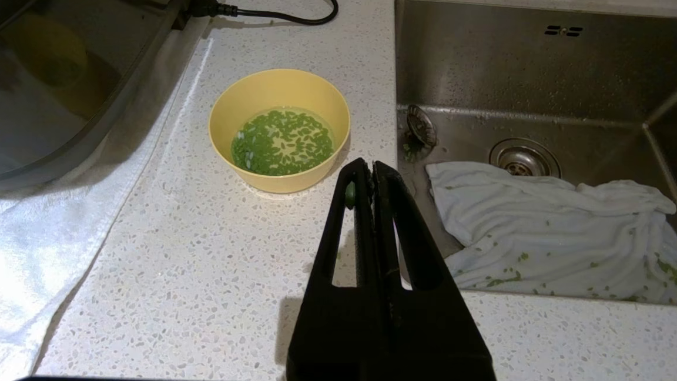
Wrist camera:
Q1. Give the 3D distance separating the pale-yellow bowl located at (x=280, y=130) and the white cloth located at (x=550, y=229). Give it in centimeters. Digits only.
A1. 32.8

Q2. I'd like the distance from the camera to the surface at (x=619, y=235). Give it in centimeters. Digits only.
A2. 43.1

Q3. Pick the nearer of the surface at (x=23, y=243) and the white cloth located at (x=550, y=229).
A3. surface at (x=23, y=243)

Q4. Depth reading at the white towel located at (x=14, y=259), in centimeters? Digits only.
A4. 28.0

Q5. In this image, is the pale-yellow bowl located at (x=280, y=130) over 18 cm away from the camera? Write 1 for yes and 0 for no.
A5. 1

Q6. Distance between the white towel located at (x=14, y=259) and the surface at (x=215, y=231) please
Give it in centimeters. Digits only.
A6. 15.1

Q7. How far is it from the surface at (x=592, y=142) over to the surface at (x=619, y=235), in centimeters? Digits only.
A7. 16.6

